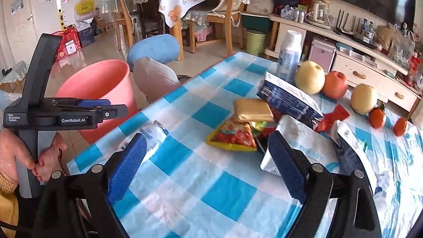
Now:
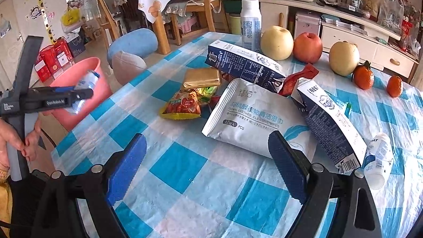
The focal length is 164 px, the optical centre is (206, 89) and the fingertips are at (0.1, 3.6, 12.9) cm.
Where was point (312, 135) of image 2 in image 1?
[342, 170]
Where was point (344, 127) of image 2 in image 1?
[365, 165]
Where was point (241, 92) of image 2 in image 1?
[292, 130]
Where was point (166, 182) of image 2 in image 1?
[220, 211]
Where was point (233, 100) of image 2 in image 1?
[285, 138]
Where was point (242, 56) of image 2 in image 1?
[292, 94]
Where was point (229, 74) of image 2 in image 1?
[275, 108]
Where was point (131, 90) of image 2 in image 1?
[166, 107]
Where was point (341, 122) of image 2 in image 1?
[364, 161]
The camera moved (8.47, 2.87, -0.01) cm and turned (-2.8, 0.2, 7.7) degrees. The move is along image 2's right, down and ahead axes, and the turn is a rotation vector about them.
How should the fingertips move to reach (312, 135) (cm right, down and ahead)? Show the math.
In image 1: (342, 170)
Lens distortion: too large to triangulate
Depth ~ 16.6 cm
Right of the camera ~ 13.0 cm
Down from the camera ~ 5.6 cm
Offset = (right, down, depth) - fingertips = (13.0, 5.6, 16.6) - (0.1, 3.6, 12.9) = (12.9, 2.0, 3.7) cm
Between the fingers? no
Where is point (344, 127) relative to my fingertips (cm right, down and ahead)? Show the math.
In image 1: (365, 165)
Lens distortion: too large to triangulate
Depth ~ 13.4 cm
Right of the camera ~ 15.7 cm
Down from the camera ~ 4.4 cm
Offset = (right, down, depth) - fingertips = (15.7, 4.4, 13.4) - (0.1, 3.6, 12.9) = (15.6, 0.8, 0.5) cm
Between the fingers? no
